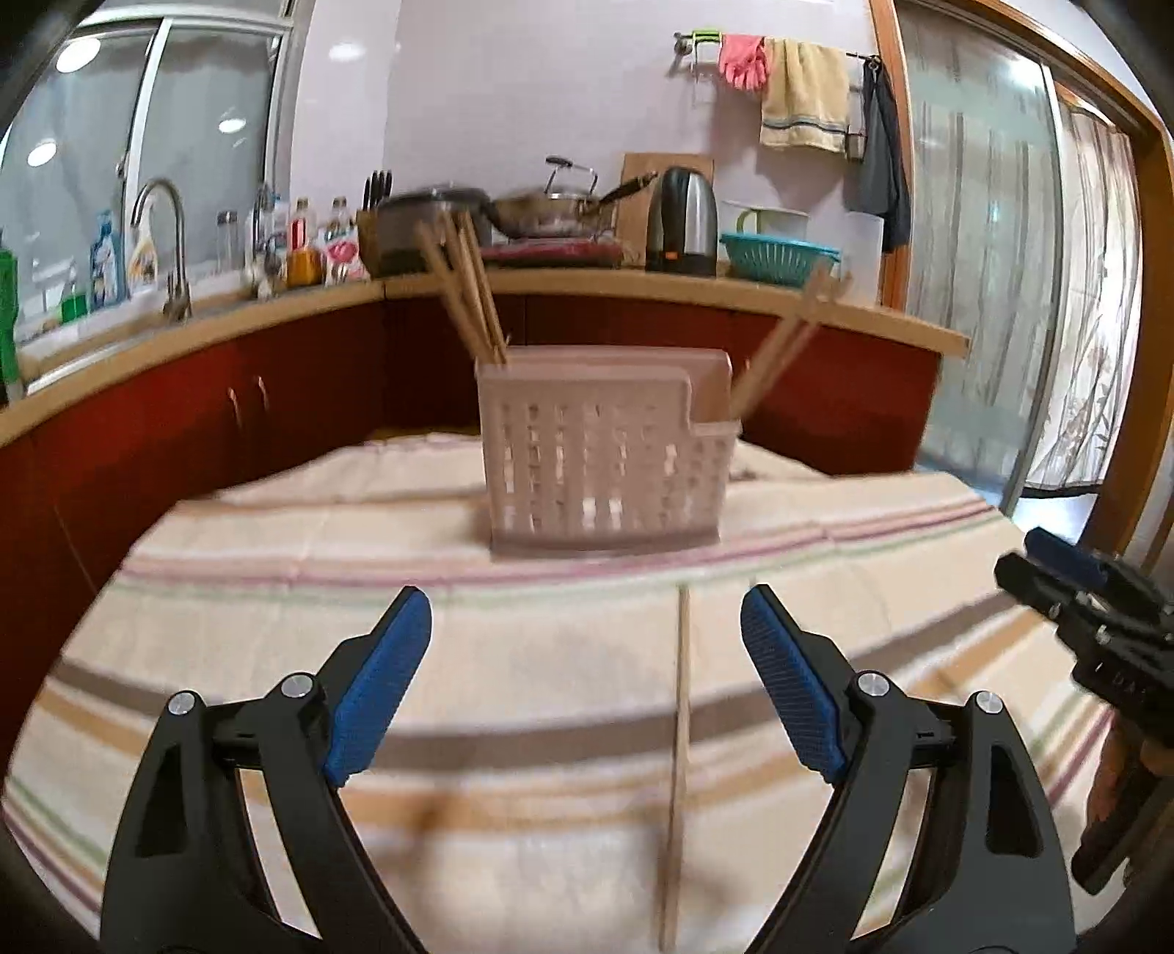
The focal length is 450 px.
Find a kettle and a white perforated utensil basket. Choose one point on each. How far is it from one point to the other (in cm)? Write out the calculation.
Kettle: at (682, 213), depth ≈ 73.8 cm
White perforated utensil basket: at (609, 448), depth ≈ 29.8 cm
Difference across the image ≈ 50.0 cm
Depth difference = 73.8 - 29.8 = 44.0 cm
Total distance = √(difference across the image² + depth difference²) = √(50.0² + 44.0²) = 66.6 cm
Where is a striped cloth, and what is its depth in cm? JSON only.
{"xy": [507, 809], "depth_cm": 16.6}
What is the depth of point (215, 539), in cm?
32.4
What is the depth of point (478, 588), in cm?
30.7
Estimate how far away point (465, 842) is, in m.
0.148
